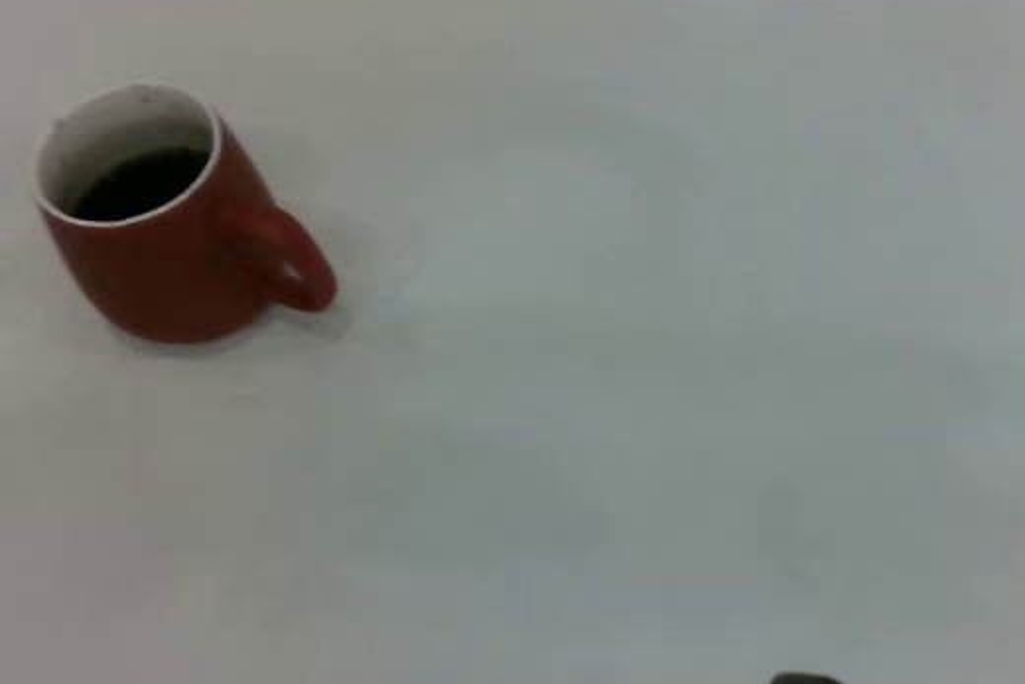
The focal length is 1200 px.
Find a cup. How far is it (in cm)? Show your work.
Location: (168, 221)
Edge pixels: (86, 293), (253, 168)
Size in pixels = √((253 - 86)² + (293 - 168)²) = 209 px
True size ≈ 9.6 cm
Distance = focal length · true size / size in pixels = 1200 · 9.6 / 209 = 55.1 cm
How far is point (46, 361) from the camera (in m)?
0.571
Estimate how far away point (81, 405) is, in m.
0.559
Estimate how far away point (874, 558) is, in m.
0.516
